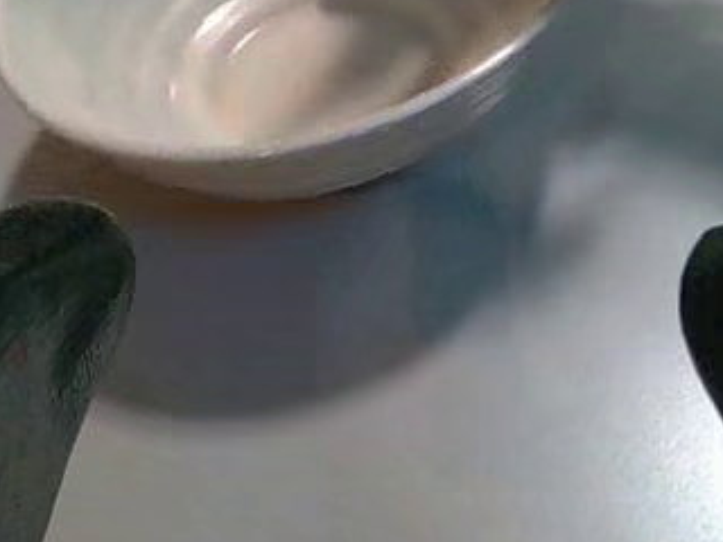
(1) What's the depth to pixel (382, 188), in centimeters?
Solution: 23.0 cm
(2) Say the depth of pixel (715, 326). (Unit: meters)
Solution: 0.099 m
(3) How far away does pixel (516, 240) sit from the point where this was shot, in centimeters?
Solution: 21.3 cm
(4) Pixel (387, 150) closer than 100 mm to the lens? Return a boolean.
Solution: False
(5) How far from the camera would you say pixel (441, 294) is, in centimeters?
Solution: 20.8 cm
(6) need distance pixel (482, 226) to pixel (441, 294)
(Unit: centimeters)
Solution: 2.1 cm
